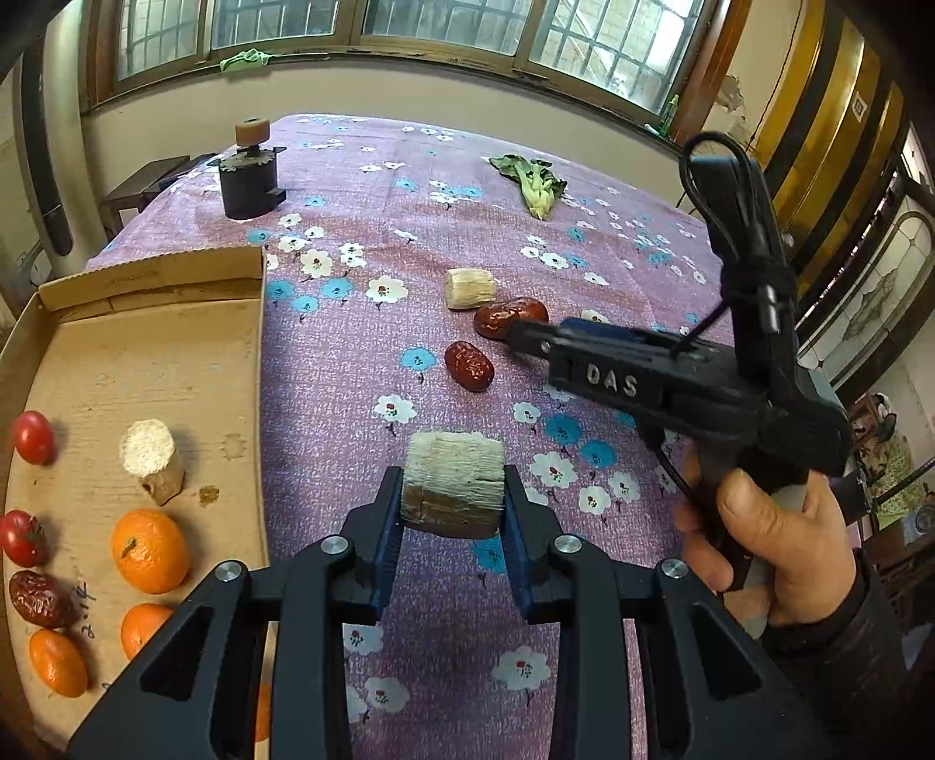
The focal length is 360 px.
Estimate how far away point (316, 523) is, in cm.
14.5
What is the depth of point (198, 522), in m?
0.126
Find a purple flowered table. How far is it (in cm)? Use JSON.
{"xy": [363, 375], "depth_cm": 19.8}
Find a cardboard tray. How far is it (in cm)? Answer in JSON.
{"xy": [146, 363], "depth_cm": 16.0}
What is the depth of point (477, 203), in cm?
33.9
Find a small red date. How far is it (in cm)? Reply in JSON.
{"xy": [469, 366], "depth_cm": 20.0}
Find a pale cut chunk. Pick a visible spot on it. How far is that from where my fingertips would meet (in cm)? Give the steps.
Where the fingertips would meet: at (449, 477), depth: about 13.1 cm
Pale cut chunk: at (453, 484), depth: about 9.9 cm
Ahead = object depth - fingertip depth = 9.9 - 13.1 = -3.2 cm
Right of the fingertips: about 0.1 cm
Down from the fingertips: about -0.6 cm
Total distance = sqrt(ahead^2 + right^2 + down^2) = sqrt((-3.2)^2 + 0.1^2 + (-0.6)^2) = 3.3 cm
